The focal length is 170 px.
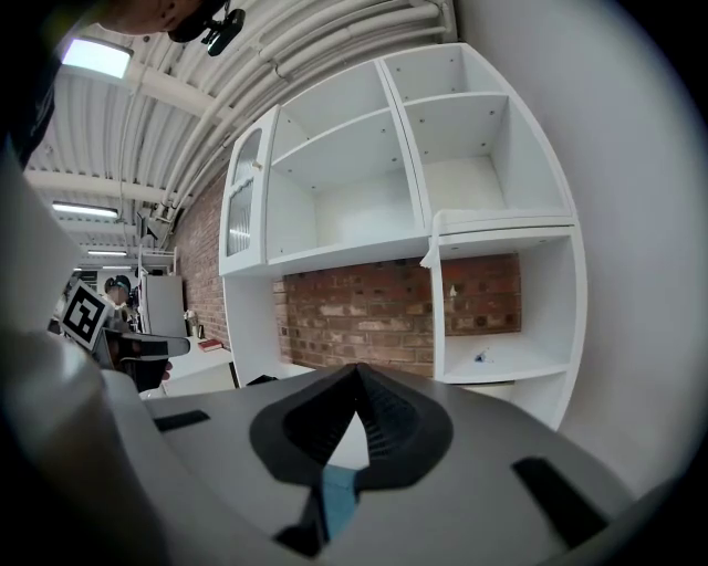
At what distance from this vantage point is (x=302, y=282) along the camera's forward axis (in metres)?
0.78

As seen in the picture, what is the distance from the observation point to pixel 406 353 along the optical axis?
0.59 meters

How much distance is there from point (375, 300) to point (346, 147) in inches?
20.38

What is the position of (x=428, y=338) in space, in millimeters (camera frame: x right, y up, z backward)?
(256, -198, -553)

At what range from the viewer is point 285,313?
2.750 ft

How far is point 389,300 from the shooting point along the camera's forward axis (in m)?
0.61

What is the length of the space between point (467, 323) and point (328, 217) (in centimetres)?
64.5

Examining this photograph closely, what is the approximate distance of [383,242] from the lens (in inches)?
11.89

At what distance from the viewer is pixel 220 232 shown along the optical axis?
54.2 centimetres

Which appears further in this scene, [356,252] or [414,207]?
[356,252]

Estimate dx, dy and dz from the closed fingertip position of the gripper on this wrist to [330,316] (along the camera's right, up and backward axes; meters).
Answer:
(-0.107, -0.094, -0.614)

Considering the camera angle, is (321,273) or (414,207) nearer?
(414,207)

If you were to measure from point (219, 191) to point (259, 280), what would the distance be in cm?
140.5

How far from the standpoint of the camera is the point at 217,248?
1230mm

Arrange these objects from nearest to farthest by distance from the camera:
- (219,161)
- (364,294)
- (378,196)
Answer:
(378,196), (364,294), (219,161)

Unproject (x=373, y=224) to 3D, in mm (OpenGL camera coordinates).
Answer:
(59, 203, -565)

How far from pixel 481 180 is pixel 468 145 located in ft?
0.39

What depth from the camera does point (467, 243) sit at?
0.850 ft

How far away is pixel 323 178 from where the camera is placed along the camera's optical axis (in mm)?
549

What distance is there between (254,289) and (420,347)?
2.361 feet

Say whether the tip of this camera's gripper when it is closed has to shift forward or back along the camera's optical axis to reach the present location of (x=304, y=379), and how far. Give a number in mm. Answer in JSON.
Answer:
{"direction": "back", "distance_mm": 26}

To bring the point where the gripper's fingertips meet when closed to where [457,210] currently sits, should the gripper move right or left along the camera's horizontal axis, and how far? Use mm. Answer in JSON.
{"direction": "right", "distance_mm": 184}

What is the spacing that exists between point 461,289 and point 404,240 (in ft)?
1.16

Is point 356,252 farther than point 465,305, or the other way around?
point 465,305

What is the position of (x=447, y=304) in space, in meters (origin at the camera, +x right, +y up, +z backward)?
(0.309, -0.072, -0.527)

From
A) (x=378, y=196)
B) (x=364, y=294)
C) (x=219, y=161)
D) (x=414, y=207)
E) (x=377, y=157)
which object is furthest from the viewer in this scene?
(x=219, y=161)

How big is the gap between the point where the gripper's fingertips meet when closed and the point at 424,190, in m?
0.30
